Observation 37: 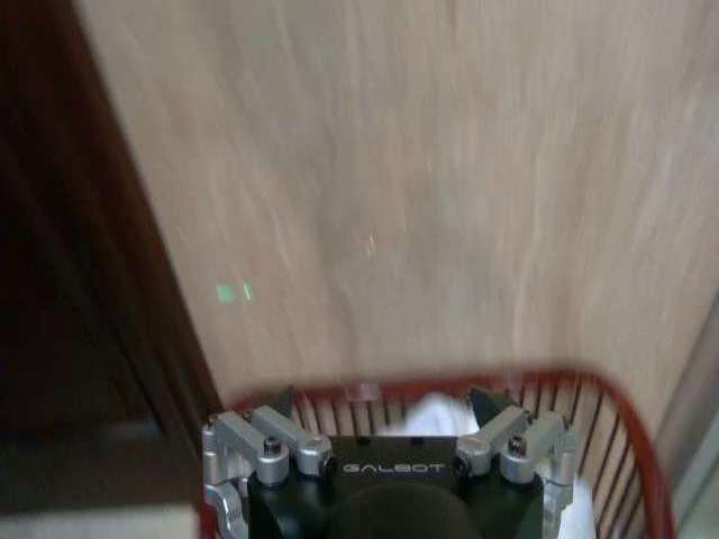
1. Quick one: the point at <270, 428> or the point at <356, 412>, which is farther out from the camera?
the point at <356, 412>
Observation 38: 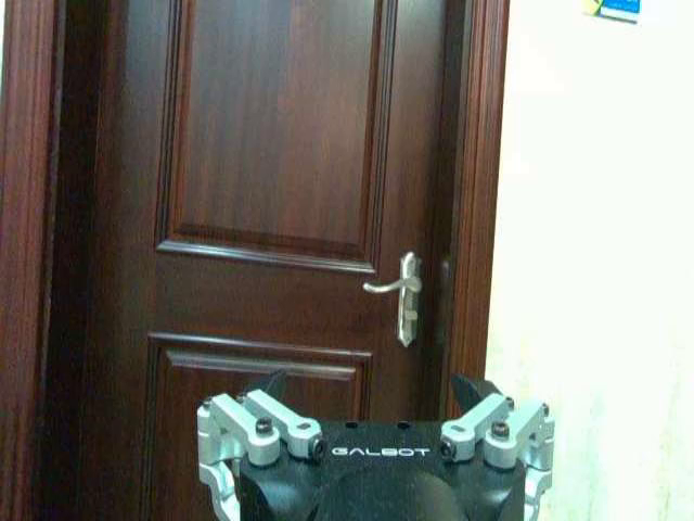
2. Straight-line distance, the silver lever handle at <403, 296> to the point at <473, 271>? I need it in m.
0.147 meters
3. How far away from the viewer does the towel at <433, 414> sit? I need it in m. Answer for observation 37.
0.353 meters
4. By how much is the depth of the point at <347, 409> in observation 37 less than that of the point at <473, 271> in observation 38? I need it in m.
0.261 meters
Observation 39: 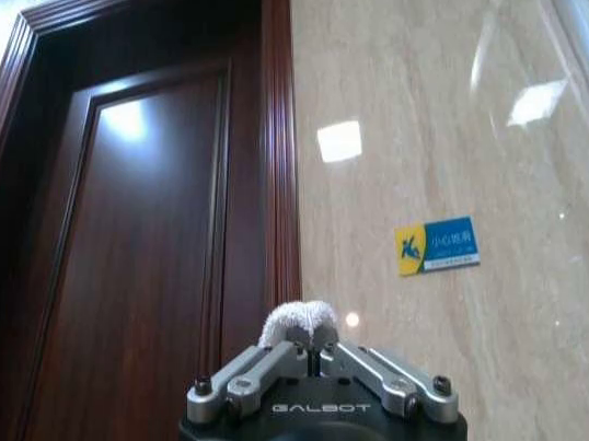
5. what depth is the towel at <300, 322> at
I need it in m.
0.194 meters
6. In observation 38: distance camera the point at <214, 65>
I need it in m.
0.683 meters
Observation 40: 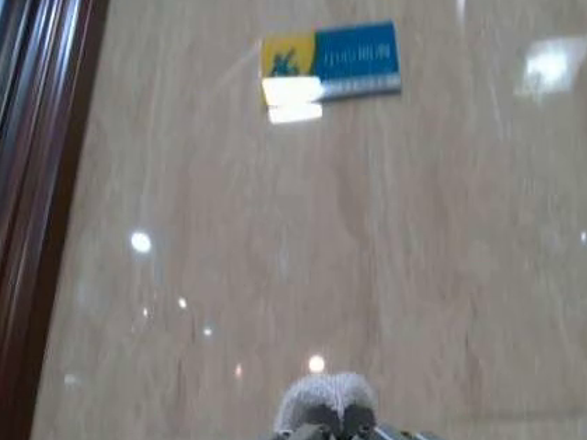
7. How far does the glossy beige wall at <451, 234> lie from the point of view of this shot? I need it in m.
0.328 meters
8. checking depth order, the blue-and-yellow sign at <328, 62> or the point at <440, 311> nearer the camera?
the point at <440, 311>
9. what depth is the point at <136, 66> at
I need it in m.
0.439 meters
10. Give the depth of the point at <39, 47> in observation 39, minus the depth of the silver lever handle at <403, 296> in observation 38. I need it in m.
0.281 meters
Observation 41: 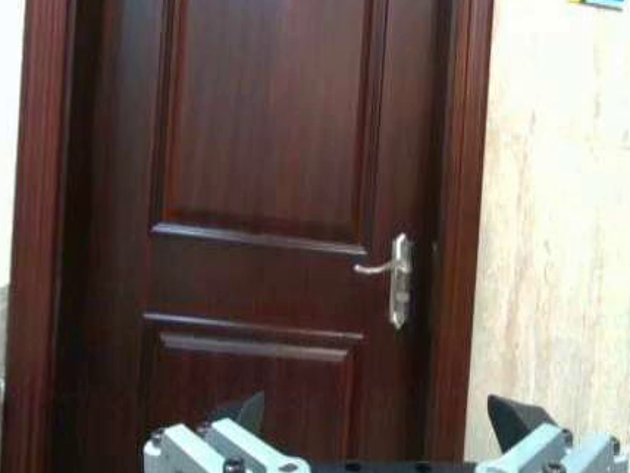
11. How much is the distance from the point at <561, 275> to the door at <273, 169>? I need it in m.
0.590 meters
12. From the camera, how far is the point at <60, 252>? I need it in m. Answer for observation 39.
0.850 meters
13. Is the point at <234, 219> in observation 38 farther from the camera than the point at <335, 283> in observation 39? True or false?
true
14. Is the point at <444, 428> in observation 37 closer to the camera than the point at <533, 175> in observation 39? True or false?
true
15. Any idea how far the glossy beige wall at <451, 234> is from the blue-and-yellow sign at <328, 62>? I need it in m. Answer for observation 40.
0.163 meters
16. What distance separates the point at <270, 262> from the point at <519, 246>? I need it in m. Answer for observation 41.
0.488 meters
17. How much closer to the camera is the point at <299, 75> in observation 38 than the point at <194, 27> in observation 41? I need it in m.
0.262 meters
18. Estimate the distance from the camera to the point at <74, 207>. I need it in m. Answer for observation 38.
0.606 meters
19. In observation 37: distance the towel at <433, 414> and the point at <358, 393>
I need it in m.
0.075 meters
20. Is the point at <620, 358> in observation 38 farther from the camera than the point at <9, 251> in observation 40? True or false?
true
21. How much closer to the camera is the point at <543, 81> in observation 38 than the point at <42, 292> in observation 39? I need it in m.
0.161 meters
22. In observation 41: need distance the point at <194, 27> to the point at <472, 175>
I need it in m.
0.585 meters
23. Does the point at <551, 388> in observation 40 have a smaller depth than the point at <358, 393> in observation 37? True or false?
true
